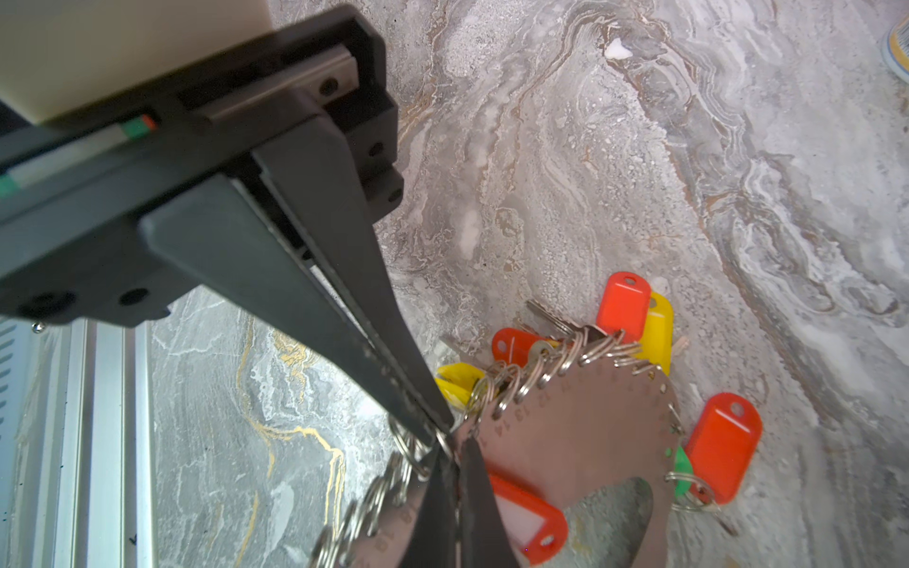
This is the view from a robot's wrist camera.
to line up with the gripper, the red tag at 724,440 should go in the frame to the left.
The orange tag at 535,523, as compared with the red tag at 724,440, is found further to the left in the image.
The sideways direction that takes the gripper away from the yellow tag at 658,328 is left.
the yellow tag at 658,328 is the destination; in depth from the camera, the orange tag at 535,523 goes farther
